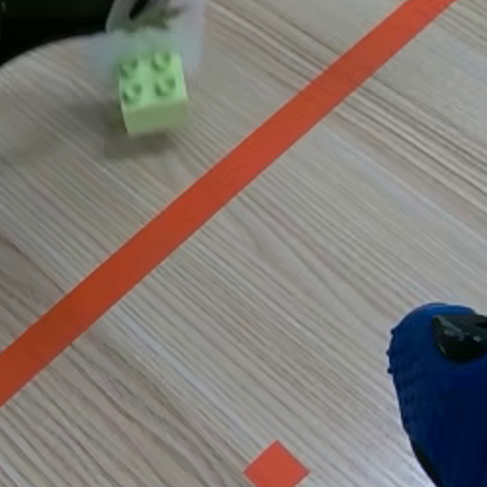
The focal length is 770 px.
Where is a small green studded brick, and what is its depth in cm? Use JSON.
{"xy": [151, 81], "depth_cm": 36.2}
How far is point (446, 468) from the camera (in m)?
0.10
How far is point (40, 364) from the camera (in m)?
0.35
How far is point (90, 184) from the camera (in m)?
0.39
